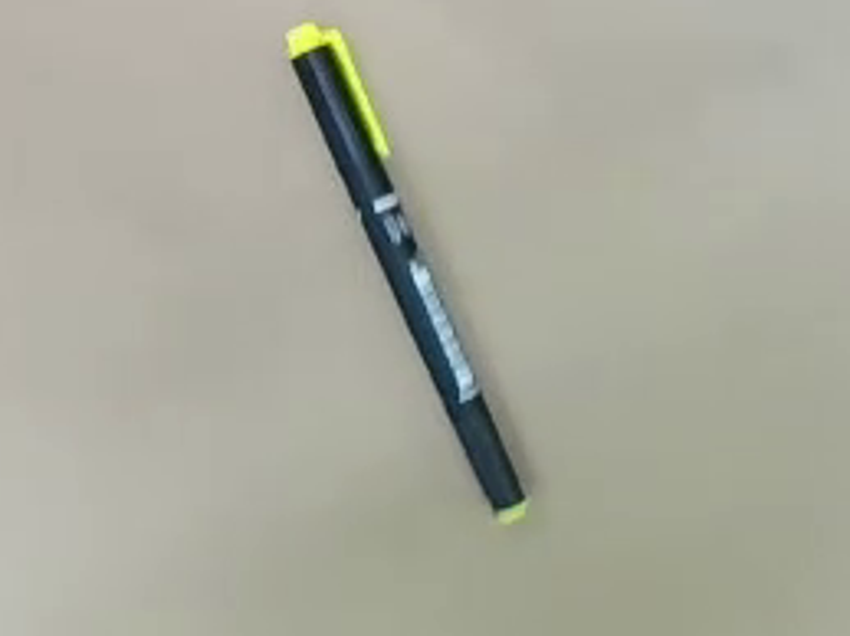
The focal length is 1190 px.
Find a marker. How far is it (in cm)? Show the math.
Position in the image: (319, 50)
Edge pixels: (306, 23), (518, 517)
Apparent size = √((518 − 306)² + (517 − 23)²) = 538 px
Actual size ≈ 13.6 cm
Distance = focal length × actual size / apparent size = 1190 × 13.6 / 538 = 30.1 cm
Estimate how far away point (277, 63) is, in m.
0.286
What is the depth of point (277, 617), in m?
0.332
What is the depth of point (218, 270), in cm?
30.4
